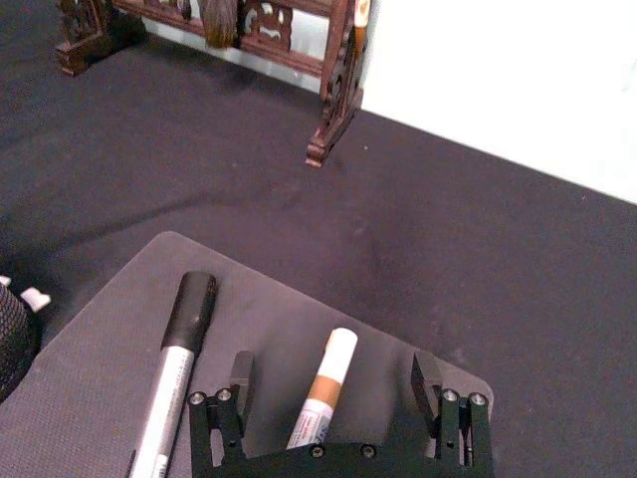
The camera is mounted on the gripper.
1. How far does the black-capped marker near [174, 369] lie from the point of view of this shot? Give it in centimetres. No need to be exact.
Roughly 19 cm.
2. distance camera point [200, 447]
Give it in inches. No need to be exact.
Roughly 5 in.
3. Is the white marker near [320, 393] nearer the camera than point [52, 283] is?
Yes.
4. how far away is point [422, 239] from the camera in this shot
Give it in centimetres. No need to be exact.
Roughly 28 cm.
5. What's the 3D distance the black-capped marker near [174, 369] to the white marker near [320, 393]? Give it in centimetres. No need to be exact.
Roughly 7 cm.
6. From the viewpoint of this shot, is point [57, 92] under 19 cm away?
No.
